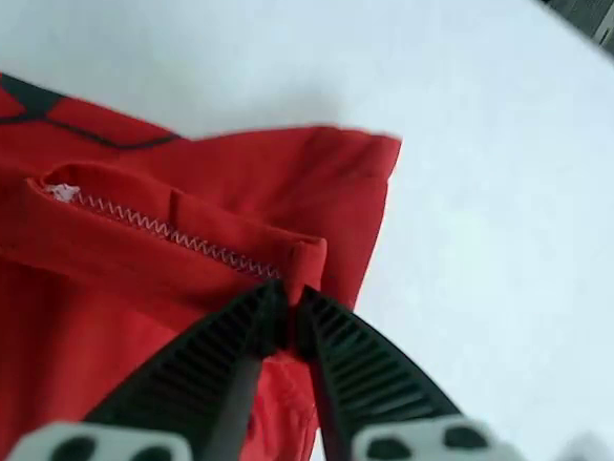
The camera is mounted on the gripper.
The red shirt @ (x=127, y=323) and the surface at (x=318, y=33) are one hundred sixty-seven millimetres apart.
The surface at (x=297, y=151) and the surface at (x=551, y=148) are one hundred forty-nine millimetres apart.
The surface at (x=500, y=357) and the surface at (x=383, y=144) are one hundred thirty-three millimetres apart.
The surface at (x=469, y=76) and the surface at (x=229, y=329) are two hundred nine millimetres apart.
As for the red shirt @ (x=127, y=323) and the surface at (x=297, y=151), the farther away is the surface at (x=297, y=151).
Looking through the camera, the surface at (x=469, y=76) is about two hundred fifty-eight millimetres away.
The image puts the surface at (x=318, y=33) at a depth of two hundred forty-three millimetres.
